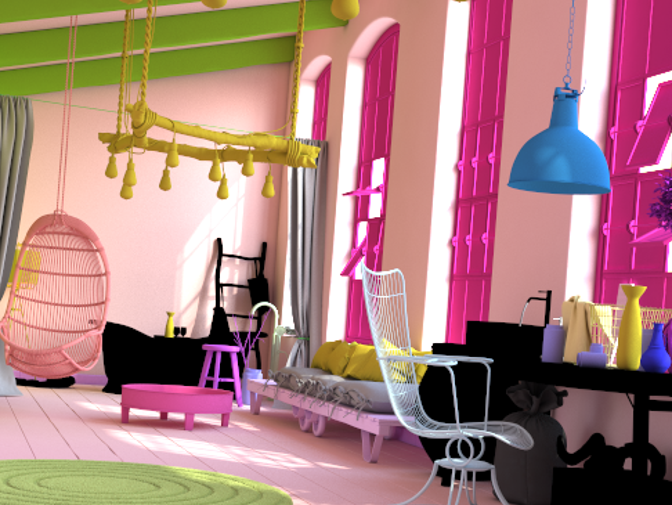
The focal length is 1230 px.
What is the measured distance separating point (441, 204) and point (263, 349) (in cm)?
503

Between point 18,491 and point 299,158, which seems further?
point 299,158

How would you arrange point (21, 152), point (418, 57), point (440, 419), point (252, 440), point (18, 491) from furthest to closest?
point (21, 152) > point (418, 57) > point (252, 440) > point (440, 419) > point (18, 491)

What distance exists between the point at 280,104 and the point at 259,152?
4692 millimetres

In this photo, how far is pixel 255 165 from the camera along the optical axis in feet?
46.6

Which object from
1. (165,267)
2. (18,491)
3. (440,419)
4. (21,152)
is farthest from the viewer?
(165,267)

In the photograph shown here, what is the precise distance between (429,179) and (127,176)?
93.0 inches

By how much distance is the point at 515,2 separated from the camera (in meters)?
8.50

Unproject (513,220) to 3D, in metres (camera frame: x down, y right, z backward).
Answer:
(-0.21, 1.19, -8.18)

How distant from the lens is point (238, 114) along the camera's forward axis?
14175 mm

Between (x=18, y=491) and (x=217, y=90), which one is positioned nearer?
(x=18, y=491)

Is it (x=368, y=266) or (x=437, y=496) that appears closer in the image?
(x=437, y=496)

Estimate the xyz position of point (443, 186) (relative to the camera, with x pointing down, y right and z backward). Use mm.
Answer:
(-520, 847, -9683)

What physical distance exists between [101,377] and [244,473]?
6824 mm

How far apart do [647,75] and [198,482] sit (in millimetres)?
3455

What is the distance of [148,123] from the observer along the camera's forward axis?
29.1ft

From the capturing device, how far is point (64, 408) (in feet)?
34.2

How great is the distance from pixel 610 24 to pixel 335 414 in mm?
3356

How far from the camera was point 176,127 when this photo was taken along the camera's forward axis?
9.02 meters

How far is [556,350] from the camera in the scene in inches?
251

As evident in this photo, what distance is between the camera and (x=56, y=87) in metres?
13.4

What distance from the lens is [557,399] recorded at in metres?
6.70

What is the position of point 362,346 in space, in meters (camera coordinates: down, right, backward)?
(0.75, 0.22, -9.68)
